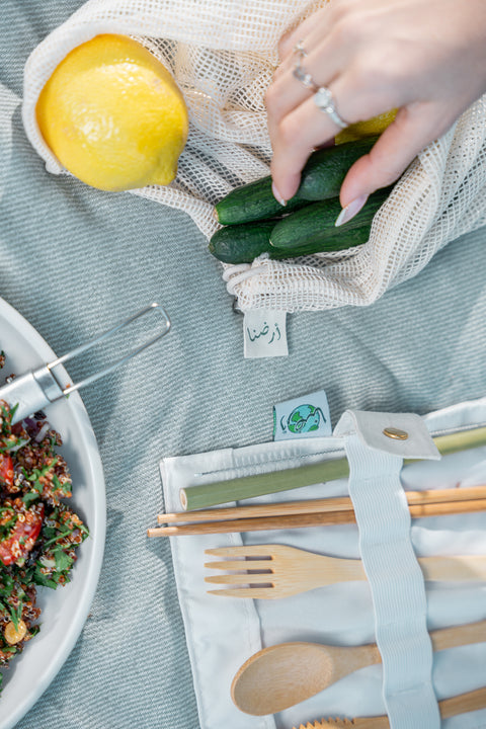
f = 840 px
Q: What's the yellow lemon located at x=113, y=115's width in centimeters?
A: The real width of the yellow lemon located at x=113, y=115 is roughly 7.6 cm.
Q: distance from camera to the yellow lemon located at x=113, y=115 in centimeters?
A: From the look of it, the yellow lemon located at x=113, y=115 is 44.4 cm from the camera.
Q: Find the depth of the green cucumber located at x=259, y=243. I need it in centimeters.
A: Seen from the camera, the green cucumber located at x=259, y=243 lies at a depth of 51.6 cm.
